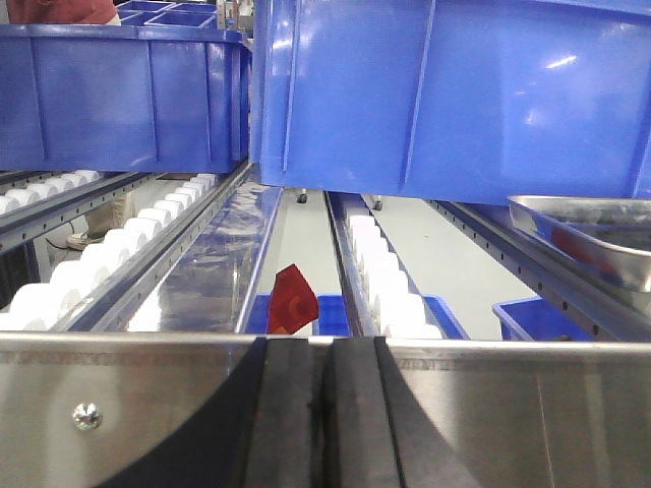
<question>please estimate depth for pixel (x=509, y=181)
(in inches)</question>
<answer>17.3 inches</answer>
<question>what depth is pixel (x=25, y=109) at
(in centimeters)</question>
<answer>61.4 centimeters</answer>
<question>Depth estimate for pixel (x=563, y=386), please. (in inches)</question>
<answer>6.3 inches</answer>
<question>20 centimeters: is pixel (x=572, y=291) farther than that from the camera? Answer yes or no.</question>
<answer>yes</answer>
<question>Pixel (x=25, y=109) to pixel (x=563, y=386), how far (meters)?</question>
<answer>0.652 meters</answer>
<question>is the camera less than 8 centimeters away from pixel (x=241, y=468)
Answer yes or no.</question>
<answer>yes</answer>
